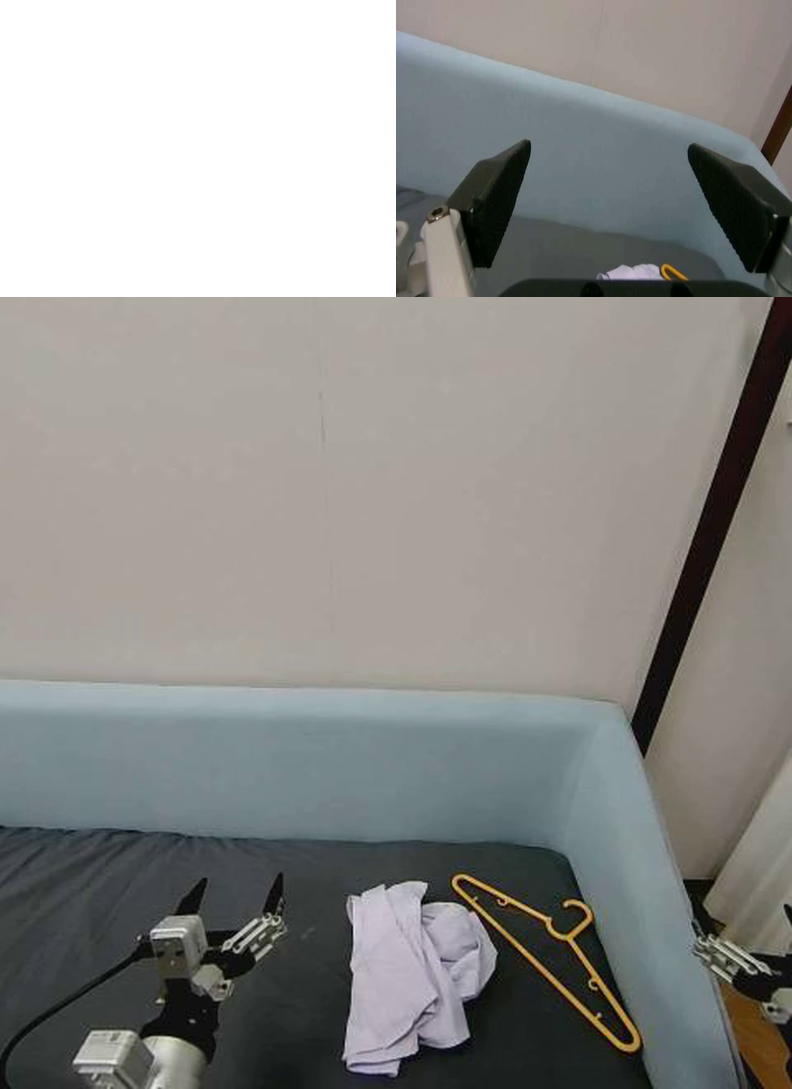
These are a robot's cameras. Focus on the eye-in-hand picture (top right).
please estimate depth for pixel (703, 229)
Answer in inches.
30.7 in.

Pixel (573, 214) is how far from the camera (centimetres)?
71.4 cm.

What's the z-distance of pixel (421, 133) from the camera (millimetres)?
623 mm.

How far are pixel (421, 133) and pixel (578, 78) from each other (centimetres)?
52.5 cm.

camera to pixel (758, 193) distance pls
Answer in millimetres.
81 mm.

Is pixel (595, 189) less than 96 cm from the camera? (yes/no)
Yes.

